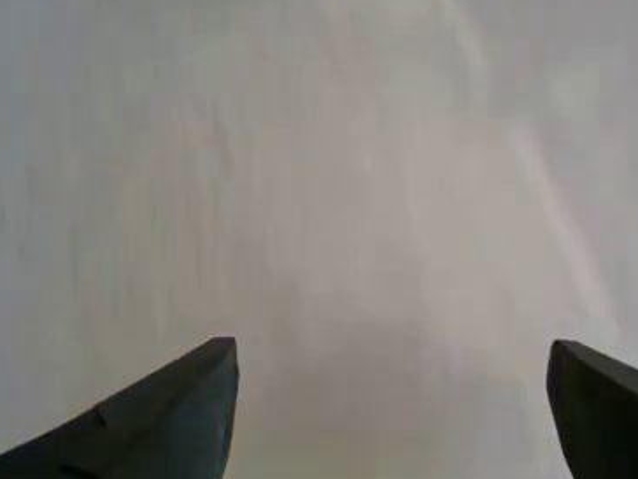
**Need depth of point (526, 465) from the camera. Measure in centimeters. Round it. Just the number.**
20

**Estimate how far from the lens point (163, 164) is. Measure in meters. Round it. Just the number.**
0.24

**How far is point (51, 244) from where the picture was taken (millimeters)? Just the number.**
238

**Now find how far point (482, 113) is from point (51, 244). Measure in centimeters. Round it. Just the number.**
18

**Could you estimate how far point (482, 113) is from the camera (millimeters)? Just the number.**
225

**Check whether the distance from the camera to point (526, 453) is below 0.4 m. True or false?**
True

